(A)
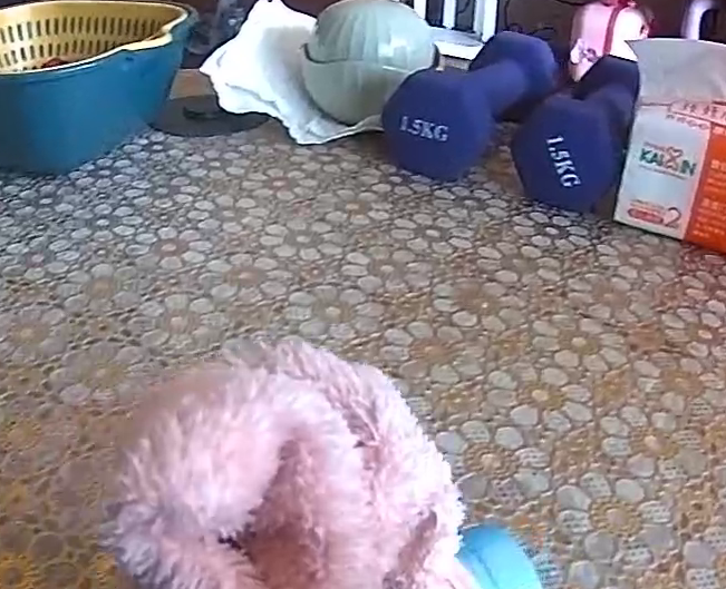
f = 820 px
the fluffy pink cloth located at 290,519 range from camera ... 10.2 cm
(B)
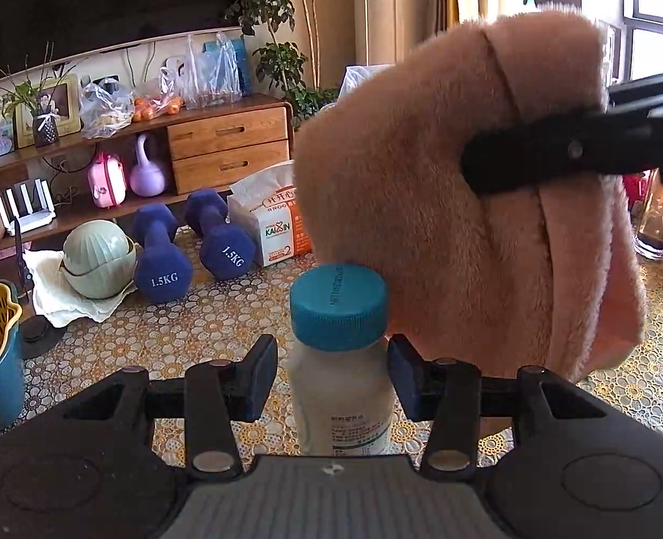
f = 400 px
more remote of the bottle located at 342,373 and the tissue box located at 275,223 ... the tissue box
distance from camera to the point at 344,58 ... 169.8 cm
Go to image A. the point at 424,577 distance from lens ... 10.8 cm
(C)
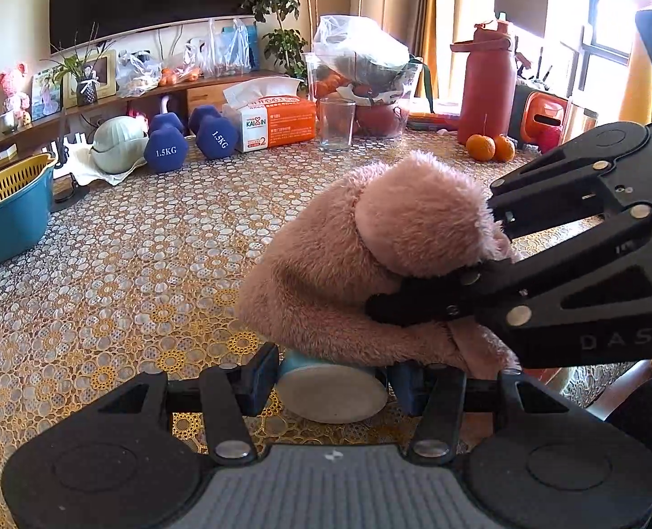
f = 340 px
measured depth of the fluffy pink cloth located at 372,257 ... 10.2 cm
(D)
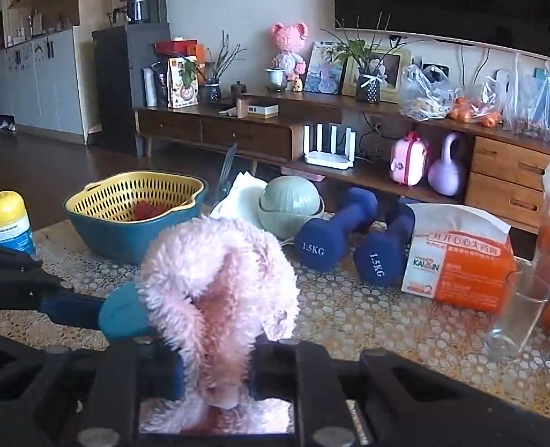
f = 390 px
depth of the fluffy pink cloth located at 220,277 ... 10.9 cm
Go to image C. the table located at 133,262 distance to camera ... 26.7 cm
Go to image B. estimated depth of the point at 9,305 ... 27.6 cm
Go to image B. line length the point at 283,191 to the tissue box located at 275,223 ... 4.7 cm
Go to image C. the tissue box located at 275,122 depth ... 47.8 cm
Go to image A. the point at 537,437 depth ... 30.1 cm
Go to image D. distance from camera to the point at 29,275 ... 17.4 cm
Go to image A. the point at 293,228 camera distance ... 42.7 cm
